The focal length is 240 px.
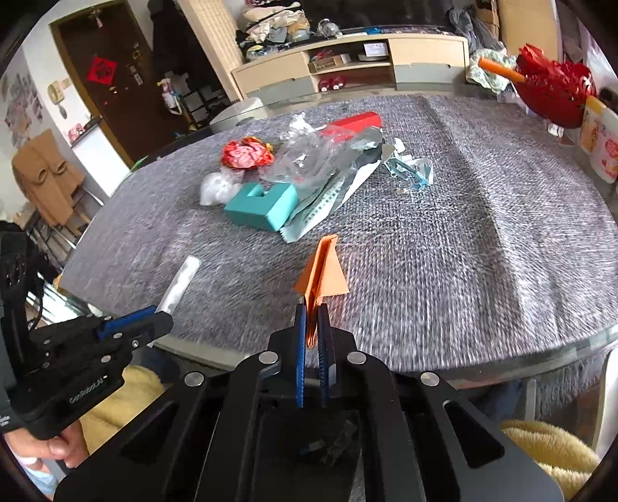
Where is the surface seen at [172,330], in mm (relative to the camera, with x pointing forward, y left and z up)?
(166, 113, -63)

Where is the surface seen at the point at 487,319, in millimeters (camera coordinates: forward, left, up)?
(106, -104, -38)

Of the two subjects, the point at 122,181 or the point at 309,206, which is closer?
the point at 309,206

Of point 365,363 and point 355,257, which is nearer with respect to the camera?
point 365,363

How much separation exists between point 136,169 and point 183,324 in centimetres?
66.3

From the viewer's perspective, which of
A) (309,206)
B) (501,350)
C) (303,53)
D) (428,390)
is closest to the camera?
(428,390)

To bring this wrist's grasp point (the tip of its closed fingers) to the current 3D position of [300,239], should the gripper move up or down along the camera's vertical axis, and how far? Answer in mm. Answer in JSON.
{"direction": "up", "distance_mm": 48}

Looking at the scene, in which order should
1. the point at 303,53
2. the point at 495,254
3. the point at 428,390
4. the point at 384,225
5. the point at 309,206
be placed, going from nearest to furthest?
the point at 428,390 → the point at 495,254 → the point at 384,225 → the point at 309,206 → the point at 303,53

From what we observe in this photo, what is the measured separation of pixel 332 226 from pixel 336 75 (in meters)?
1.562

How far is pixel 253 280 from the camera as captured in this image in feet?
0.569

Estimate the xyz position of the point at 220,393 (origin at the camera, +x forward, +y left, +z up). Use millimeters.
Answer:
(67, 30, -47)

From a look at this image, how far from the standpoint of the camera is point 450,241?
0.474ft

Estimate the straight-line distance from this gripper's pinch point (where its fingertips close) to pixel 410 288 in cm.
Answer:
6.3

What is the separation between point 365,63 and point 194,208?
4.747ft

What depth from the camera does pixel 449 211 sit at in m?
0.159

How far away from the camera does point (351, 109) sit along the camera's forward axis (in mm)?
314

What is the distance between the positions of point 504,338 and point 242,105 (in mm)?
1514

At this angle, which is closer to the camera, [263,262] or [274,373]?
[274,373]

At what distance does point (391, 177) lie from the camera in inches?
7.77

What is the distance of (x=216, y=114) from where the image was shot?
171.8 centimetres

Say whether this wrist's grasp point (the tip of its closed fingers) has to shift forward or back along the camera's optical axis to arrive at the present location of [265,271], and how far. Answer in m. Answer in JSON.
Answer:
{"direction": "forward", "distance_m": 0.045}

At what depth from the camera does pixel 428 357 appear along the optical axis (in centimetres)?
10.7

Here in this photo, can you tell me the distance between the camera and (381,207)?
18.0cm

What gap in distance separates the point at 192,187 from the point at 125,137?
200.1cm

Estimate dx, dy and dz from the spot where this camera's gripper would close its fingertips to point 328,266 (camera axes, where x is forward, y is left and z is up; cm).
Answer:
(0.6, -1.0, 3.0)

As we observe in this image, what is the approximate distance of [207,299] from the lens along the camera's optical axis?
0.175 metres

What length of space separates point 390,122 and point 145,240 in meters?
0.360
